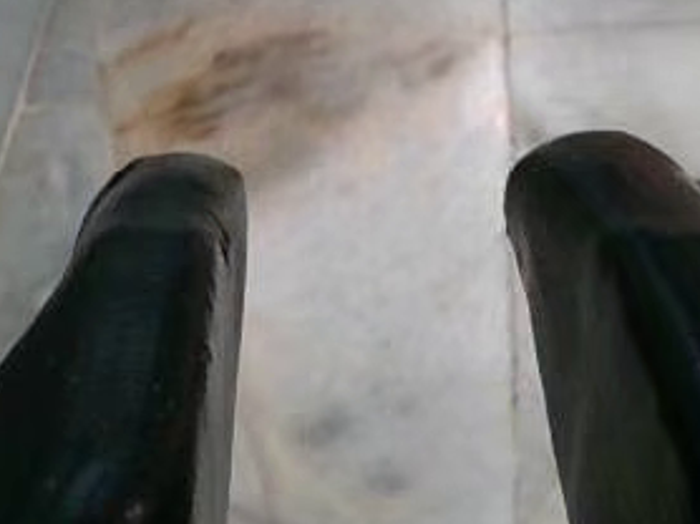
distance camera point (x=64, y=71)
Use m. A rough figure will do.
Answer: 0.66 meters, roughly.
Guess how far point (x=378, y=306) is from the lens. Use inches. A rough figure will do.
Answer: Maybe 26 inches.
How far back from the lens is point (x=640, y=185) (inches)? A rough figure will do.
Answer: The camera is 3 inches from point (x=640, y=185).
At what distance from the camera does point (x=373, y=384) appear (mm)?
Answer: Its depth is about 655 millimeters.
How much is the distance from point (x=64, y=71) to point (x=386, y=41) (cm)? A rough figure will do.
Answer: 21 centimeters
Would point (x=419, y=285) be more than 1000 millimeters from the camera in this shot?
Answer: no
